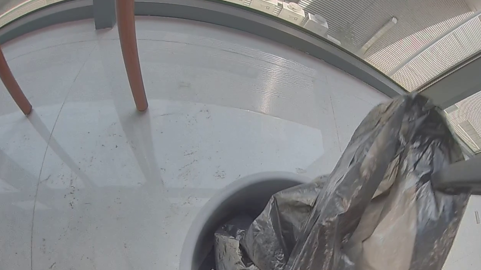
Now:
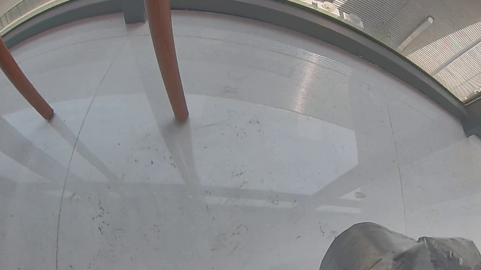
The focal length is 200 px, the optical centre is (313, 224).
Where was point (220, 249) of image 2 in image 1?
[173, 217]
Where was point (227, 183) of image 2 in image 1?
[180, 162]
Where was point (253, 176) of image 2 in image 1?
[203, 156]
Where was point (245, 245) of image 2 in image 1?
[196, 214]
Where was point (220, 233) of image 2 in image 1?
[173, 204]
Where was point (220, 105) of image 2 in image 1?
[175, 98]
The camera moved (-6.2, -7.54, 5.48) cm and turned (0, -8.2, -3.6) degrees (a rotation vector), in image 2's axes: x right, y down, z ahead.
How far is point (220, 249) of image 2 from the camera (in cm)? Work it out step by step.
In image 1: (173, 217)
Lens distortion: too large to triangulate
Depth ≈ 34.3 cm
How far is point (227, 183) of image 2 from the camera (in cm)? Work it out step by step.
In image 1: (180, 162)
Lens distortion: too large to triangulate
Depth ≈ 37.2 cm
